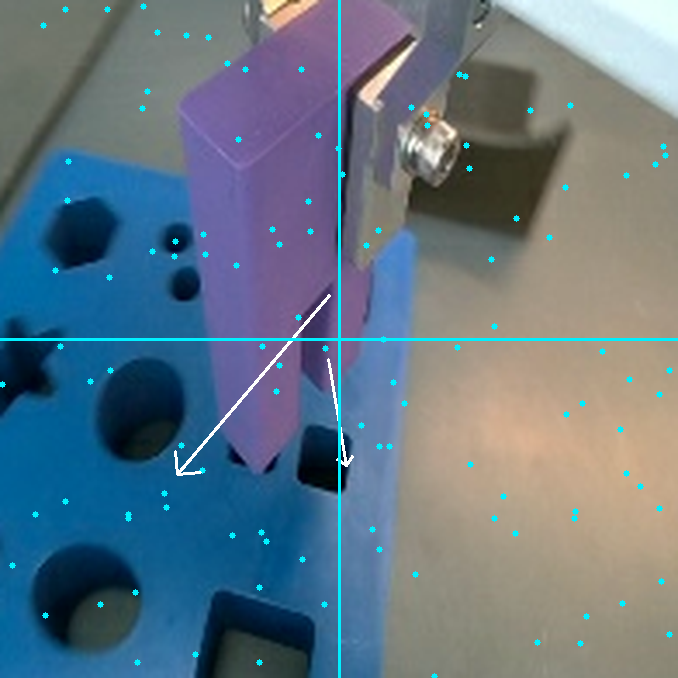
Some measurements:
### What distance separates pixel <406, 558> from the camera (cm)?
29.1 centimetres

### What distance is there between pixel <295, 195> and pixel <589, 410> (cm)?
27.8 centimetres

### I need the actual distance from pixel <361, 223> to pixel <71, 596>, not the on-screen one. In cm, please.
20.6 centimetres

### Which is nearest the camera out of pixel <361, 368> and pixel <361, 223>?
Pixel <361, 223>

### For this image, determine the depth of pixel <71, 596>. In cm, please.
24.9 centimetres

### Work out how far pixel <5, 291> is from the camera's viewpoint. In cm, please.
27.5 centimetres

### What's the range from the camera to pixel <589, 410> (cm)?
34.3 centimetres

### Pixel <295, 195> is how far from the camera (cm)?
12.4 centimetres

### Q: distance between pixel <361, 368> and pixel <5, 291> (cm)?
19.2 centimetres

